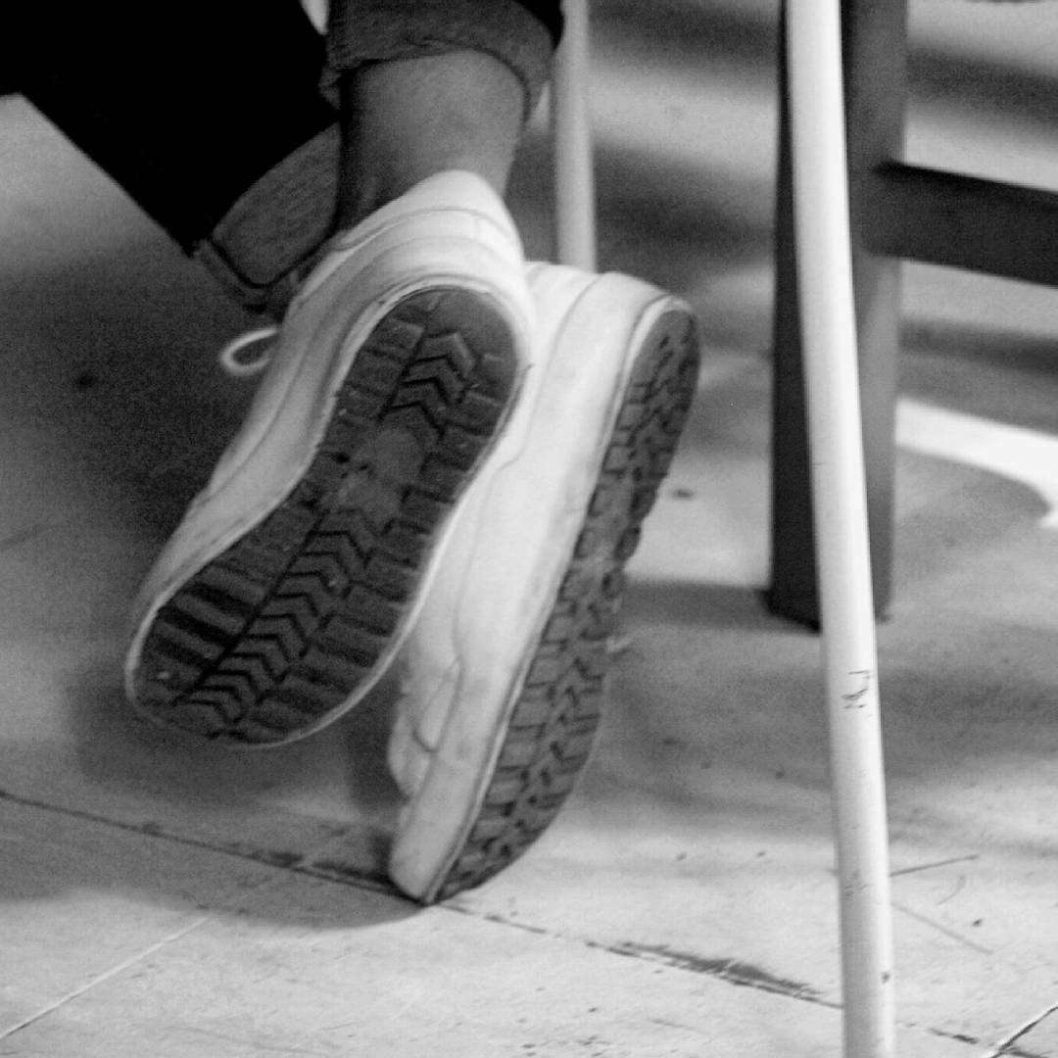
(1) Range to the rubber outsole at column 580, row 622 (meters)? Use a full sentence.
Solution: From where the picture was taken, the rubber outsole at column 580, row 622 is about 1.13 metres away.
